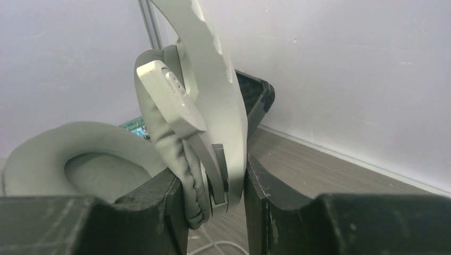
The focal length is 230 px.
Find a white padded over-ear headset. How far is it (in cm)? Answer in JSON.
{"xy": [194, 117], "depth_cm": 8.6}
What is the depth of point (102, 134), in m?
0.160
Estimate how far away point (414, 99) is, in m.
0.390
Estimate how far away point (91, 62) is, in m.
0.653
